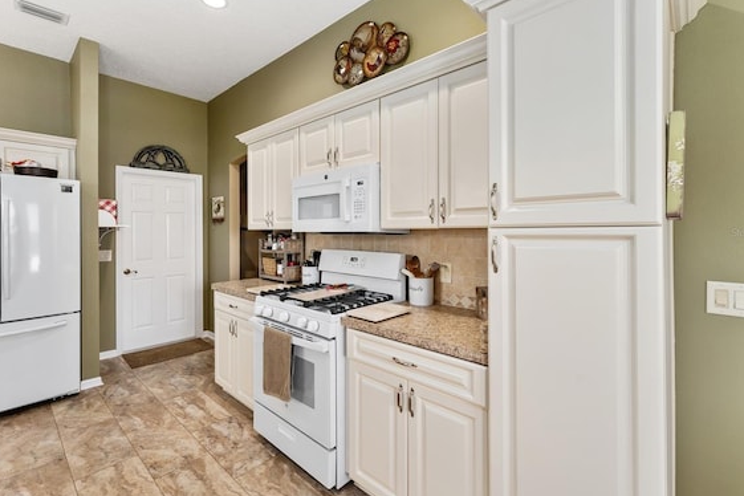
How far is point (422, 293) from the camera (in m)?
2.203
